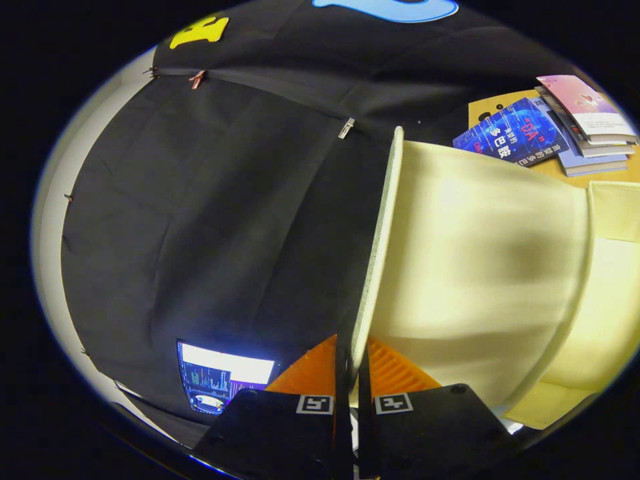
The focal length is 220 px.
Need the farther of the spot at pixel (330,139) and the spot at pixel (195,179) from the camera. the spot at pixel (330,139)
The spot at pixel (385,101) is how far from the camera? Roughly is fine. 64 centimetres
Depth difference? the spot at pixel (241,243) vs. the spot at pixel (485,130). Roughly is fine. 37 centimetres
